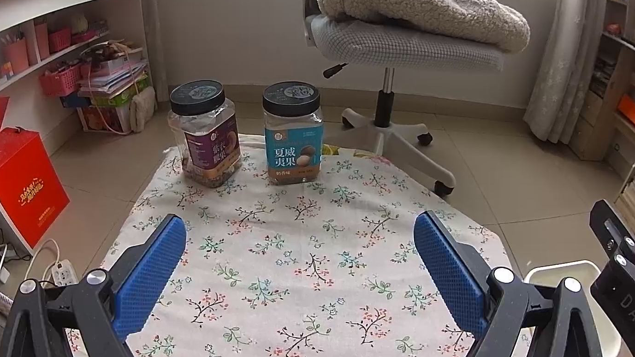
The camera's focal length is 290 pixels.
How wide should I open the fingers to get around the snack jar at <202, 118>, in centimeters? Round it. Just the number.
11
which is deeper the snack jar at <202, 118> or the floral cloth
snack jar
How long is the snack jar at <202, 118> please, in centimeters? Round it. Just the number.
19
